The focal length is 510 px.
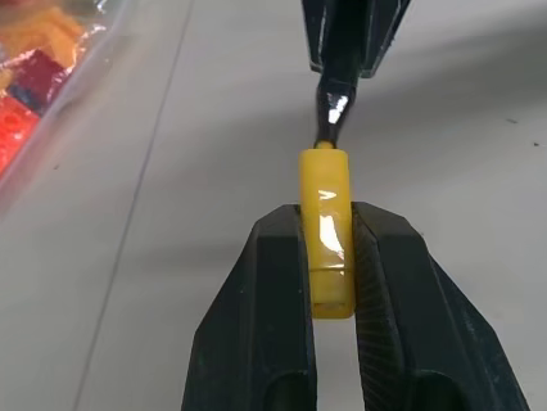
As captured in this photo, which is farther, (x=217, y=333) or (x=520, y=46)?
(x=520, y=46)

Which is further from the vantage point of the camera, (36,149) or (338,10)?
(36,149)

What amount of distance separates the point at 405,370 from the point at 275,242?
0.028 meters

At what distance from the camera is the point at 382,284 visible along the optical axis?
2.79 inches

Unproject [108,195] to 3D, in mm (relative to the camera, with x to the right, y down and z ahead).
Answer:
(-101, -6, 313)

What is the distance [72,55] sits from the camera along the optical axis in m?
0.398

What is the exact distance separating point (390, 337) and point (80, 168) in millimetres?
314

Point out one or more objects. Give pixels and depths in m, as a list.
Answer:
- small yellow cap [328,226]: 0.093 m

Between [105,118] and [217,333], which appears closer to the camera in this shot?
[217,333]

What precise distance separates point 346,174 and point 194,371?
0.160 feet

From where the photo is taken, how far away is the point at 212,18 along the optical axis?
40.9cm

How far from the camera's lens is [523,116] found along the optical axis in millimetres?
244

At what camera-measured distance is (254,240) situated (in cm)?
8.1

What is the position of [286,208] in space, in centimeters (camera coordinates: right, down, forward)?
(0.3, 0.1, 9.5)

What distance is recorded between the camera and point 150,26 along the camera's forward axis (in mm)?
432

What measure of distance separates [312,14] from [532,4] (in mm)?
241

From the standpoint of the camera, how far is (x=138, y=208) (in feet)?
0.977

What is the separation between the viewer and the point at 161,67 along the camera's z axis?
0.387 m
